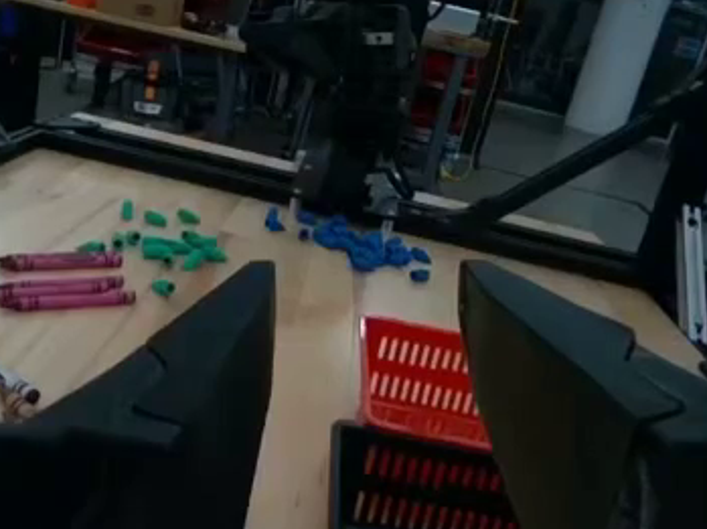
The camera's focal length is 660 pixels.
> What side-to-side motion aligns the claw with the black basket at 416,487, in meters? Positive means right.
0.037
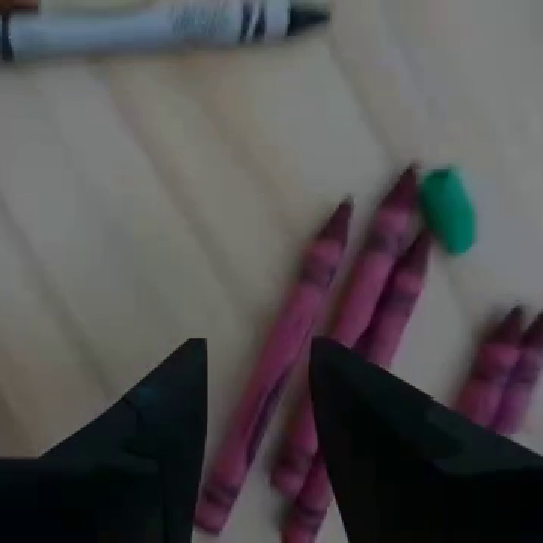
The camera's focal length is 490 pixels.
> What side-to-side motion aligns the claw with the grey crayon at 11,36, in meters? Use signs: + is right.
-0.058
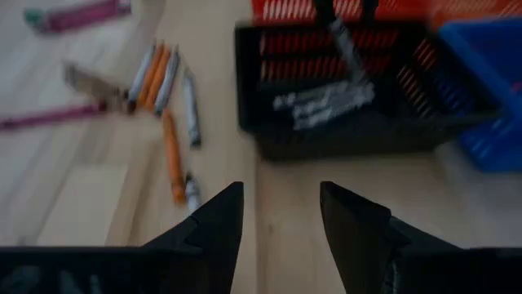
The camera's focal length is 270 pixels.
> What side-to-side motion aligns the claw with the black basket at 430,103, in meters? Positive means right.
0.119
